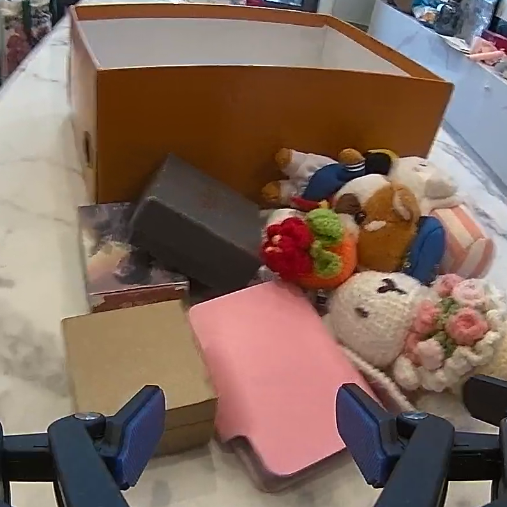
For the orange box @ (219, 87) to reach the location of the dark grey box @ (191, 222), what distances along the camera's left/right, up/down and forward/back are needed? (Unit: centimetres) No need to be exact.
1 centimeter to the left, 9 centimeters down and 4 centimeters back
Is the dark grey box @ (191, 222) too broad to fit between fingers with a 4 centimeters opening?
yes
